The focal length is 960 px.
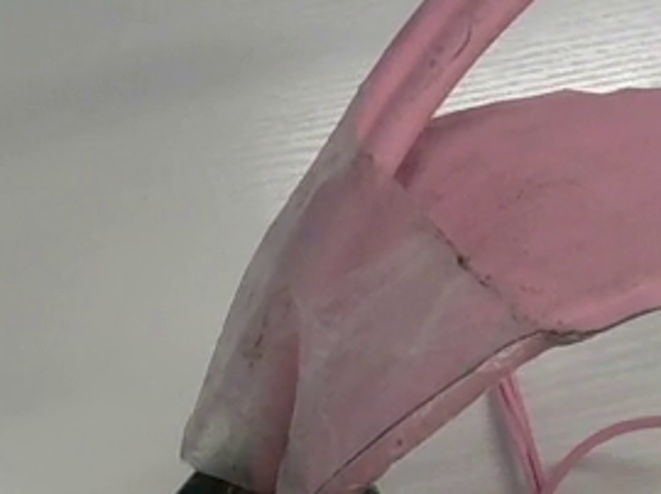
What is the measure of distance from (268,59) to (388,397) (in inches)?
11.18

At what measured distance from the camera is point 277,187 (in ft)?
1.184

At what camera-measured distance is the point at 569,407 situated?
0.350 metres

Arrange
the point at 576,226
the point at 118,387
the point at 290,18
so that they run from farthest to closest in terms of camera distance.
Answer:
1. the point at 290,18
2. the point at 118,387
3. the point at 576,226

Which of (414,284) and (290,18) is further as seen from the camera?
(290,18)

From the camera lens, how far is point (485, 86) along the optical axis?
14.68 inches

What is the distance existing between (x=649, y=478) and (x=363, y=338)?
275 millimetres

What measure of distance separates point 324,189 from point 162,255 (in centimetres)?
23.8

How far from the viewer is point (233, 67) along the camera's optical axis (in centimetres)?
36.9

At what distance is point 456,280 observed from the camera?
0.106m

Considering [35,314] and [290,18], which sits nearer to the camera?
[35,314]

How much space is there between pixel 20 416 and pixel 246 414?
244 millimetres

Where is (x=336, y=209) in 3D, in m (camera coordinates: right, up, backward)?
(0.001, 0.004, -0.122)

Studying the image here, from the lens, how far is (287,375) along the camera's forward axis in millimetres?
119

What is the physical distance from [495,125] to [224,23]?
26.5 cm

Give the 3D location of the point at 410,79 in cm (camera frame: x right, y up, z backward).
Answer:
(1.0, 2.0, -12.2)

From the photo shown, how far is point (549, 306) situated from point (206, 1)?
0.299 metres

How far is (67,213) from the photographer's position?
1.164 ft

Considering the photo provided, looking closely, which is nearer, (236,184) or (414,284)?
(414,284)

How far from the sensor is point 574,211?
0.357 feet

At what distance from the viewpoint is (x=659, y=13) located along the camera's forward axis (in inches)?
15.05

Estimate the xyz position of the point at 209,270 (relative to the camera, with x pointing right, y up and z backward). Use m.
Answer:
(-0.045, -0.009, -0.353)

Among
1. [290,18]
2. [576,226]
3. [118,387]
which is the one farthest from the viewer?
[290,18]
